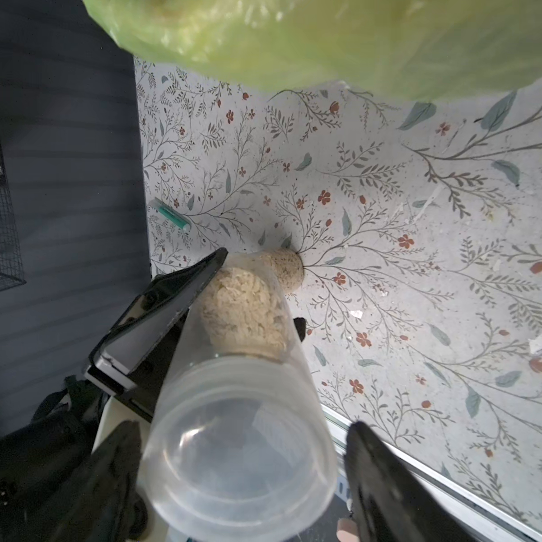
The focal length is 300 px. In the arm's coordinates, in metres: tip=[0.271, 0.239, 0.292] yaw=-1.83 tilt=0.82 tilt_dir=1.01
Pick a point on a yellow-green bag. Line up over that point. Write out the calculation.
Yellow-green bag: at (410, 49)
Spot straight below the gripper: (247, 439)
Error right in the image: about 0.026 m
Error up in the image: about 0.101 m
Image right, in the arm's axes = (cos(yaw), sin(yaw)) = (cos(-1.83), sin(-1.83)) = (-0.256, -0.967)
Image up, in the arm's axes = (-sin(yaw), cos(yaw)) = (0.967, -0.256)
Move = error right * image right + error up * image up = 0.026 * (-0.256, -0.967) + 0.101 * (0.967, -0.256) = (0.091, -0.051) m
Goal = tip + move = (0.271, 0.239) + (0.091, -0.051) = (0.362, 0.188) m
Distance to move = sqrt(0.091^2 + (-0.051)^2) = 0.104 m
Lined up to begin with (within 0.02 m)? 0.104 >= 0.02, so no
